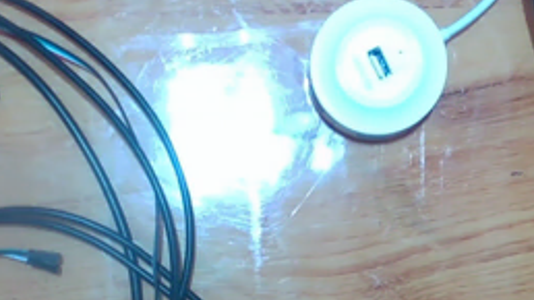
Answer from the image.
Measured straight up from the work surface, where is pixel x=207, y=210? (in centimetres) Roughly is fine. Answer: 0cm.
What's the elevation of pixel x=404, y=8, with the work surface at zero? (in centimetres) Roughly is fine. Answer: 2cm.
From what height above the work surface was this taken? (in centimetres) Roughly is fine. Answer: 43cm.
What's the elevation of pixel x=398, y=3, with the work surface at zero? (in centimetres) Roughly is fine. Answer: 2cm.
